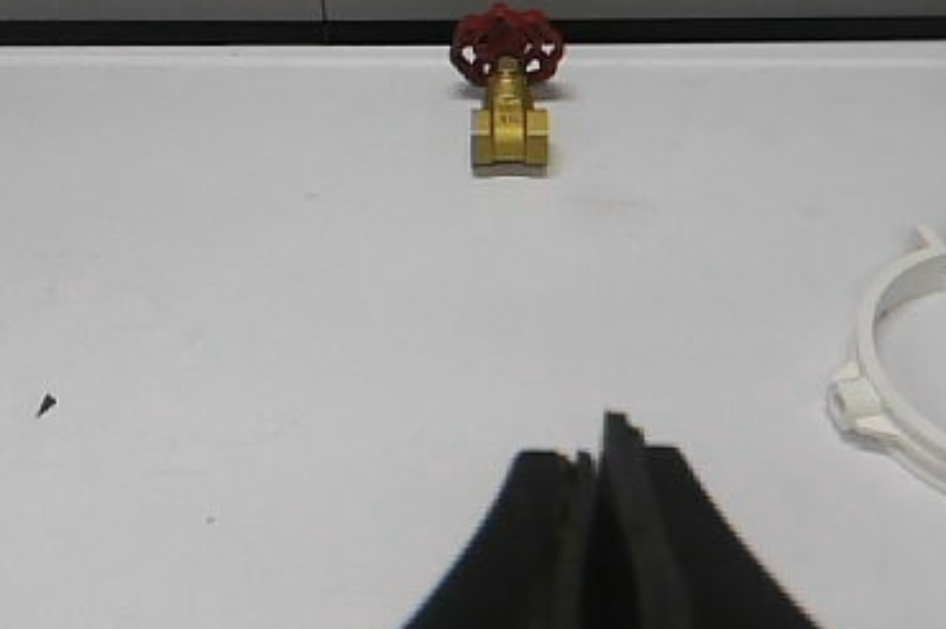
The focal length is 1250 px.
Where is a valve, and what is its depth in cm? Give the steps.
Location: (507, 49)
Opposite edges: (507, 6), (507, 164)
Size in pixels = 164 - 6 = 158 px
Real size ≈ 7.2 cm
Depth = focal length × real size / size in pixels = 1250 × 7.2 / 158 = 57.0 cm
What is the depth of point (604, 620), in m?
0.11
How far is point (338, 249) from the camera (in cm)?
50.3
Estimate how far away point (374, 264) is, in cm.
49.8
